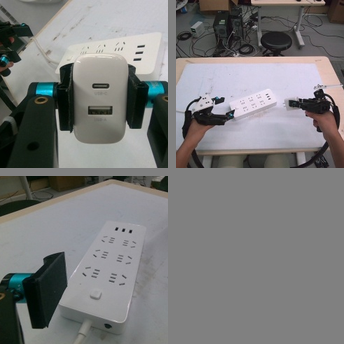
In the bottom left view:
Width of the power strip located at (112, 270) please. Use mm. 85
